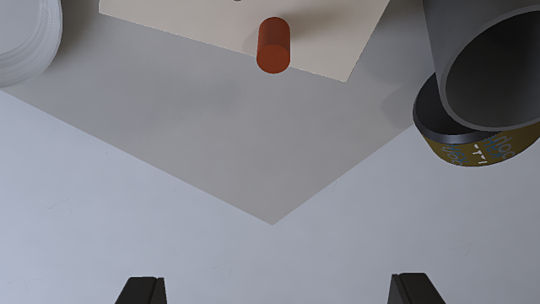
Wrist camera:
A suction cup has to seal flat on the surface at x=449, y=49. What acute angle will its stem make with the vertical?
84°

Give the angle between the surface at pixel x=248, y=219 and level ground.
1°

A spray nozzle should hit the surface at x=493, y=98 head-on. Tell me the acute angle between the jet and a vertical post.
83°

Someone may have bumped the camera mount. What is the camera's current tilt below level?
45°

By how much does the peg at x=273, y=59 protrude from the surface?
1.2 inches

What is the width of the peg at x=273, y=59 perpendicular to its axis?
0.7 inches

